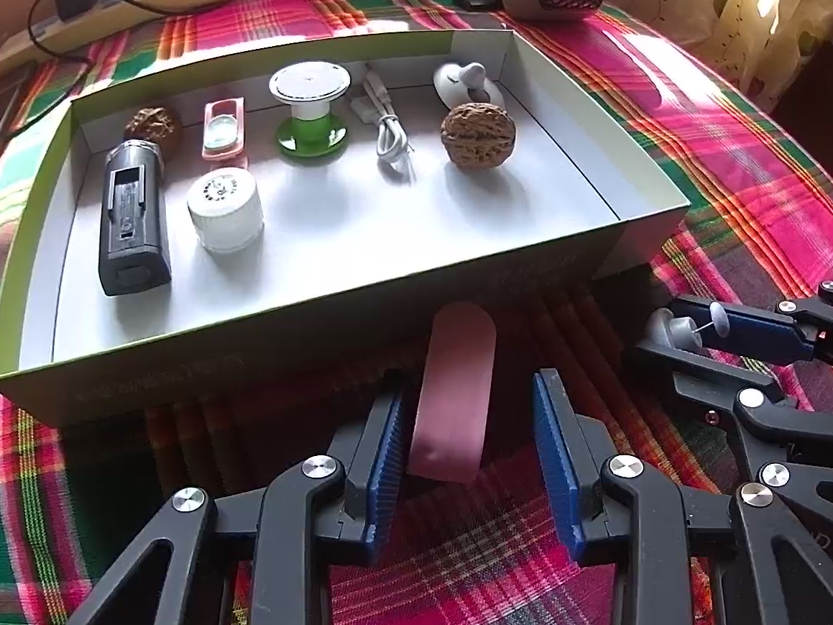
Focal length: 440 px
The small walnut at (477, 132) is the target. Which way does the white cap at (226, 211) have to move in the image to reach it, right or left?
right

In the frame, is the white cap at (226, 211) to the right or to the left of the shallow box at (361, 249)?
left

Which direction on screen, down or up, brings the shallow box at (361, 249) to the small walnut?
up

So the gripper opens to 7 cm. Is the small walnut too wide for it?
no

